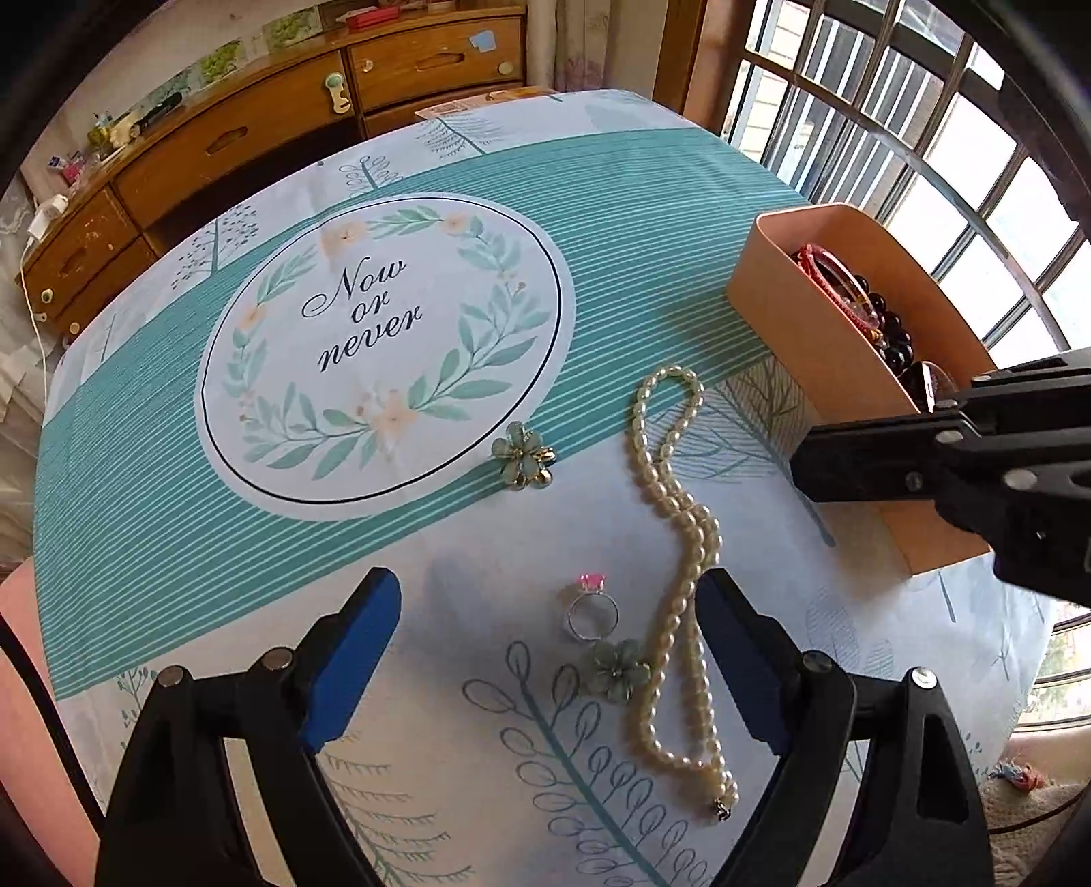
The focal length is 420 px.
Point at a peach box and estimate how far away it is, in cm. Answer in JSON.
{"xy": [846, 380], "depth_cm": 14.0}
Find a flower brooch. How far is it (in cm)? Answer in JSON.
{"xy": [524, 451], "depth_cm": 14.7}
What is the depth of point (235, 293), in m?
0.19
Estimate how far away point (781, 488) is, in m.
0.15
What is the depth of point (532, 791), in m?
0.11
